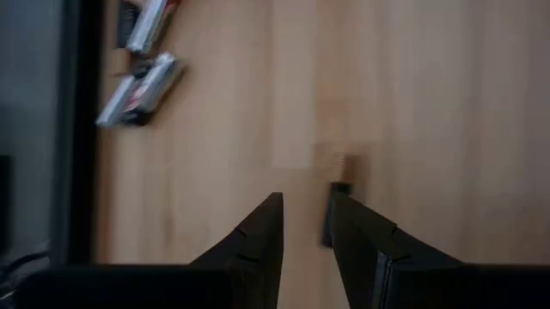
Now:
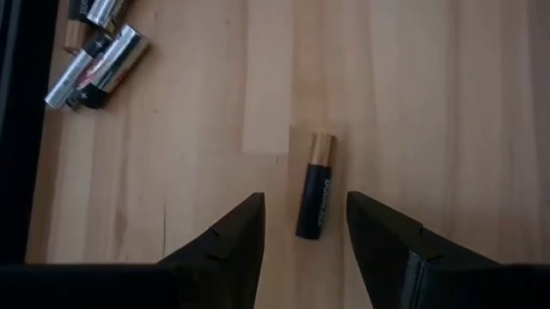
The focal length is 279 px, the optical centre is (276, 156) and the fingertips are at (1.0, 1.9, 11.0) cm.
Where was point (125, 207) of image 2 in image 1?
[172, 212]
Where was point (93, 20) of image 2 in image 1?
[136, 48]
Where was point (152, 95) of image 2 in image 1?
[190, 113]
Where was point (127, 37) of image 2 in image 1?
[166, 64]
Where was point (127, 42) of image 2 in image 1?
[166, 69]
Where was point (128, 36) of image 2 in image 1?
[167, 63]
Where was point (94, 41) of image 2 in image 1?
[138, 66]
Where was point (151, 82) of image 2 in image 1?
[189, 101]
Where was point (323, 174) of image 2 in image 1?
[343, 191]
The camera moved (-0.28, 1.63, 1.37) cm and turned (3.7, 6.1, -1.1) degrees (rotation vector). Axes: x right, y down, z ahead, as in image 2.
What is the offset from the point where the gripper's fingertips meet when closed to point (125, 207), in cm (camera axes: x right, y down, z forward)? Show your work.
Same point in image 1: (172, 212)
Lens distortion: small
Without the rotation = (172, 212) rotated by (-3.7, -6.1, 1.1) degrees = (133, 232)
Parallax in y = 232 - 207 = 25 px
Pixels from centre = 232 - 156 = 76 px
Depth = (focal length * move down - pixels from centre * move ahead) / parallax = (279 * 1.63 - 76 * 1.37) / 25 = (454.77 - 104.12) / 25 = 350.65 / 25 = 14.0 cm
Right of the camera = (x - centre x) * depth / focal length = (125 - 276) * 14.0 / 279 = -7.6 cm
Down from the camera = (y - centre y) * depth / focal length = (207 - 156) * 14.0 / 279 = 2.6 cm
Offset = (right, down, depth) - fingertips = (-7.6, 2.6, 14.0) - (1.0, 1.9, 11.0) = (-8.6, 0.7, 3.0) cm
If I closed now, would that point be between the fingertips? no
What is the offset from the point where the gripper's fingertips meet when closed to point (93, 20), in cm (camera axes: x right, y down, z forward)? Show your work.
Same point in image 1: (136, 48)
Lens distortion: small
Without the rotation = (136, 48) rotated by (-3.7, -6.1, 1.1) degrees = (103, 59)
Parallax in y = 59 - 20 = 39 px
Pixels from centre = 59 - 156 = -97 px
Depth = (focal length * move down - pixels from centre * move ahead) / parallax = (279 * 1.63 - (-97) * 1.37) / 39 = (454.77 - (-132.89)) / 39 = 587.66 / 39 = 15.1 cm
Right of the camera: about -10.1 cm
Down from the camera: about -7.5 cm
Offset = (right, down, depth) - fingertips = (-10.1, -7.5, 15.1) - (1.0, 1.9, 11.0) = (-11.1, -9.4, 4.1) cm
If I closed now, would that point be between the fingertips? no
